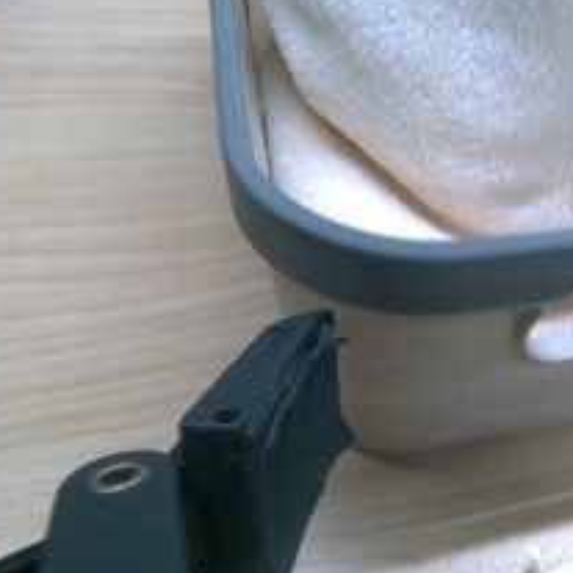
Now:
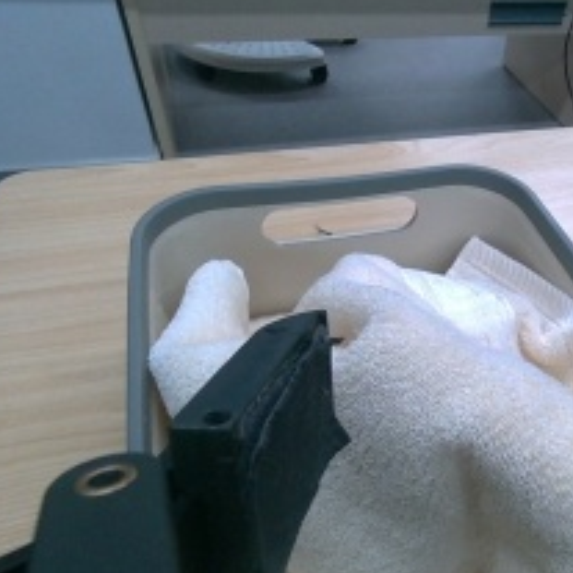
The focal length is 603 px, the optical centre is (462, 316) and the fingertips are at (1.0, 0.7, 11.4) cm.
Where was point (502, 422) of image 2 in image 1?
out of view
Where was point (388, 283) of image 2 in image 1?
out of view
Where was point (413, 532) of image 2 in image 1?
[536, 55]
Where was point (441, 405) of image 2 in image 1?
out of view
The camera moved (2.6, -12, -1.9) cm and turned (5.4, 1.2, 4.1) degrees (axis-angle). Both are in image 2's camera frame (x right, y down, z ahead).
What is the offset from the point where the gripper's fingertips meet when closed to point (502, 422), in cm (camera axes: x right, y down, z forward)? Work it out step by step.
In image 1: out of view, so can't triangulate
Depth by eye ≈ 16.6 cm
Right of the camera = (x - centre x) * depth / focal length = (502 - 462) * 16.6 / 603 = 1.1 cm
Down from the camera = (y - centre y) * depth / focal length = (422 - 316) * 16.6 / 603 = 2.9 cm
Offset = (right, down, depth) - fingertips = (1.1, 2.9, 16.6) - (1.0, 0.7, 11.4) = (0.1, 2.2, 5.2) cm
Between the fingers? no
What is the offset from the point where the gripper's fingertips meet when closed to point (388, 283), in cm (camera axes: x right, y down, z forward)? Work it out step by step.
In image 1: out of view, so can't triangulate
Depth by eye ≈ 24.3 cm
Right of the camera = (x - centre x) * depth / focal length = (388 - 462) * 24.3 / 603 = -3.0 cm
Down from the camera = (y - centre y) * depth / focal length = (283 - 316) * 24.3 / 603 = -1.3 cm
Offset = (right, down, depth) - fingertips = (-3.0, -1.3, 24.3) - (1.0, 0.7, 11.4) = (-4.0, -2.0, 12.9) cm
Between the fingers? no
